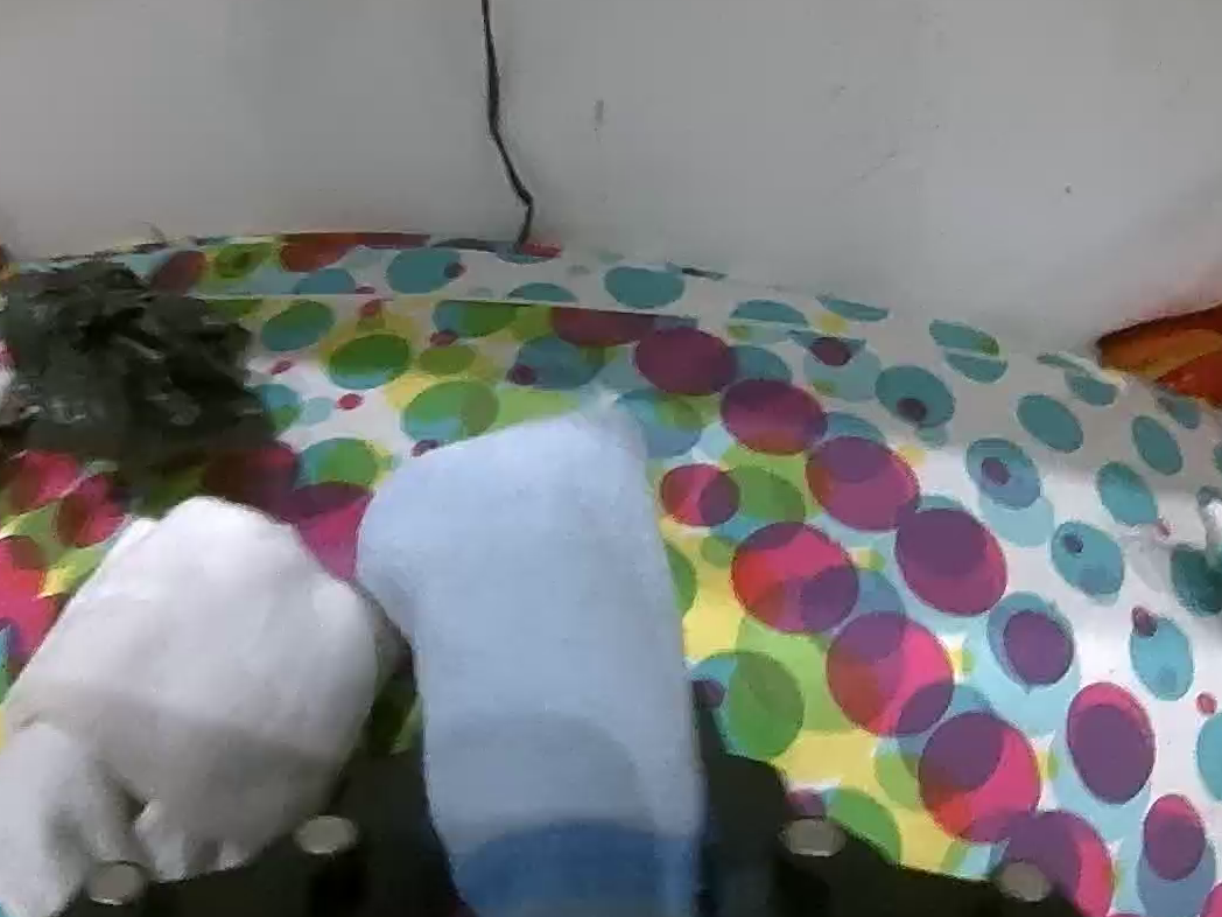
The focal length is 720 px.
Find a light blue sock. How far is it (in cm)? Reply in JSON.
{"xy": [511, 552], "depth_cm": 9.8}
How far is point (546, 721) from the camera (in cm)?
7.9
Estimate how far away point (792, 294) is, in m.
0.21
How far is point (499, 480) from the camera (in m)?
0.11
